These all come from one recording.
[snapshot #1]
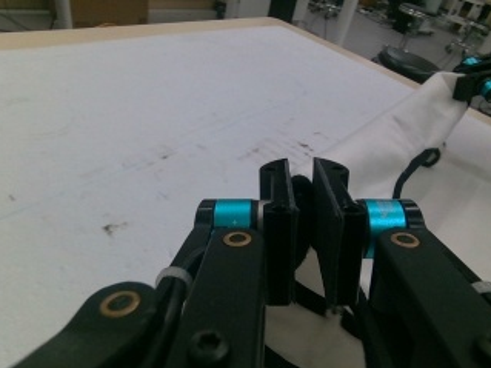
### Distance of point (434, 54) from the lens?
Around 287.4 cm

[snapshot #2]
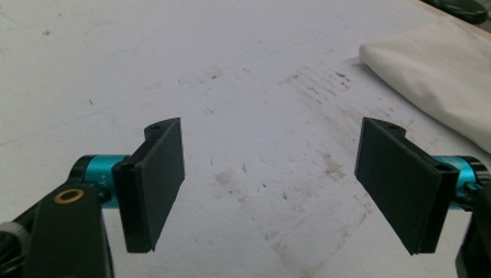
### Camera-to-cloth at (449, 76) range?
Around 26.9 cm

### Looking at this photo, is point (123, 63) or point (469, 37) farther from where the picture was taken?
Point (469, 37)

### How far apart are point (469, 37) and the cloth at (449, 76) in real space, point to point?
Around 8.5 cm

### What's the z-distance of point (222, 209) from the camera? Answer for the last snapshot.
Around 15.5 cm

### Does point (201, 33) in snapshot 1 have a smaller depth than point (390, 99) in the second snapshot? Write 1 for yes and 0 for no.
0

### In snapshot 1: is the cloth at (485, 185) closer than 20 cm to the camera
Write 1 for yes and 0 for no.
0

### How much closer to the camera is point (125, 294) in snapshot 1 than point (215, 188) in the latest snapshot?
10.4 cm

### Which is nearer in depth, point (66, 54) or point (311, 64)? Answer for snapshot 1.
Point (66, 54)

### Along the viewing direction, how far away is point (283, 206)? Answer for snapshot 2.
Around 16.3 cm

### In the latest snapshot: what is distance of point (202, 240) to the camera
Around 14.2 cm

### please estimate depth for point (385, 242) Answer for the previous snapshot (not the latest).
Around 6.9 cm

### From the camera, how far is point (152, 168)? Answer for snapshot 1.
Around 24.1 cm

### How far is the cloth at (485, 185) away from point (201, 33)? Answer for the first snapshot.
Around 41.3 cm

